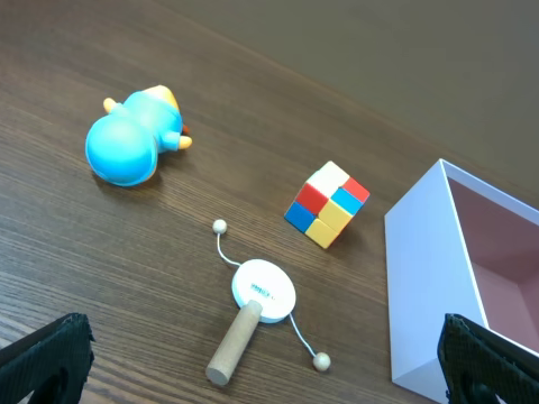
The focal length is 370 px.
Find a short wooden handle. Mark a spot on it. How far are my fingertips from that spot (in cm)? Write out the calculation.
Where the fingertips would meet: at (262, 331), depth ≈ 9.5 cm
Short wooden handle: at (225, 360), depth ≈ 21.4 cm
Ahead = object depth − fingertip depth = 21.4 − 9.5 = 11.9 cm
Right of the fingertips ≈ -2.3 cm
Down from the fingertips ≈ 6.0 cm
Distance = √(ahead² + right² + down²) = √(11.9² + (-2.3)² + 6.0²) = 13.5 cm
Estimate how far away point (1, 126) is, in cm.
28.4
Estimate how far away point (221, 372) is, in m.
0.209
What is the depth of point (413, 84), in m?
0.579
